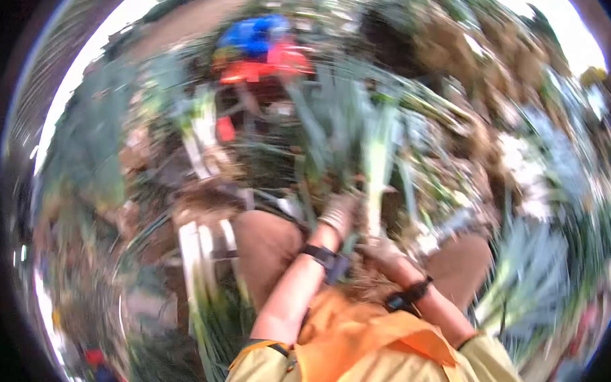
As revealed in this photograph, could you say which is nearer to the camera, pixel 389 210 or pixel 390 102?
pixel 389 210

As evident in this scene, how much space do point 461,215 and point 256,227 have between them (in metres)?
0.76

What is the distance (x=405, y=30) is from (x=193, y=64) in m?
1.67

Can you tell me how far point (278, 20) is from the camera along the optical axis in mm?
813

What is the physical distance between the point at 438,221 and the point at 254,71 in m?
1.03

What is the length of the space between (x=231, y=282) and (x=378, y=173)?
25.40 inches

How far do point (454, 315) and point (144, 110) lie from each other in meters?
1.89

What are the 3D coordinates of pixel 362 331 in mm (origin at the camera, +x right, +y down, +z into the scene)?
(75, 191, 226)

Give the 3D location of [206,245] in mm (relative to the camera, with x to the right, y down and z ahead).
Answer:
(-390, 211, 727)

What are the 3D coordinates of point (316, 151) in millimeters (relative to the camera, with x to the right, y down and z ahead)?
(38, -136, 714)

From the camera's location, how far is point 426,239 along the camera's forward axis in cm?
58.2

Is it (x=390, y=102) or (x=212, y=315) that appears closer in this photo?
(x=212, y=315)

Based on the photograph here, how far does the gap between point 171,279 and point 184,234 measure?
0.64 metres

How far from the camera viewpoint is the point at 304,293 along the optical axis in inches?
13.99

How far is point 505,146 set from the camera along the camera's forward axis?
75.3 centimetres

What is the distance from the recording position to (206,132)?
0.77 m

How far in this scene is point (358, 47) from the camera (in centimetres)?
110.9

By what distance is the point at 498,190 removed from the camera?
68.4 centimetres

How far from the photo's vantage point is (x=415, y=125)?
0.77 metres

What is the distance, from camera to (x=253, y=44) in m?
0.86
